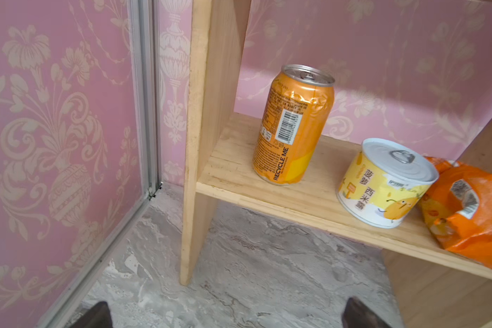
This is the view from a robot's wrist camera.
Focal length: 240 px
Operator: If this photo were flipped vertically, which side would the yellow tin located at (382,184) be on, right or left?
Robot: right
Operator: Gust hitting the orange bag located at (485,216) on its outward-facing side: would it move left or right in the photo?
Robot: left
